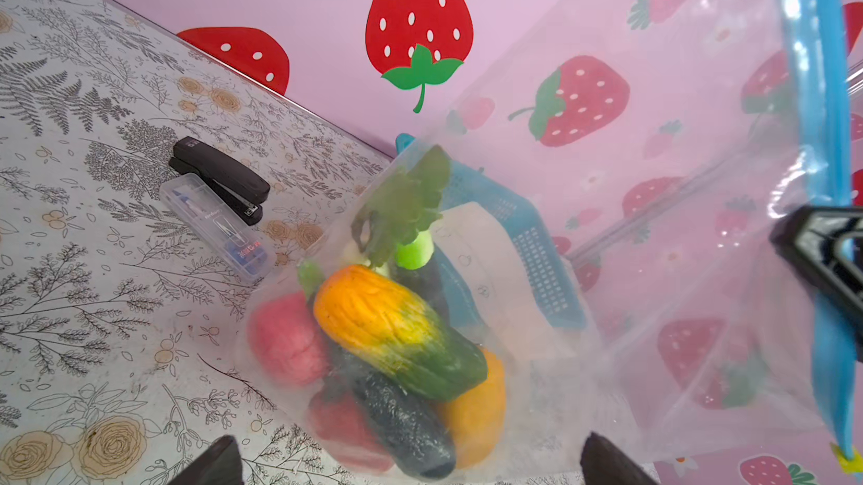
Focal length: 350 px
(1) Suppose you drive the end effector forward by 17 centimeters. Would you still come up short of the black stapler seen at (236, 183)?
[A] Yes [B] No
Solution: [A]
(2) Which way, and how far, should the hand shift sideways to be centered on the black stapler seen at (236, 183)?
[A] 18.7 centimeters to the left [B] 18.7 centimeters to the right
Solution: [A]
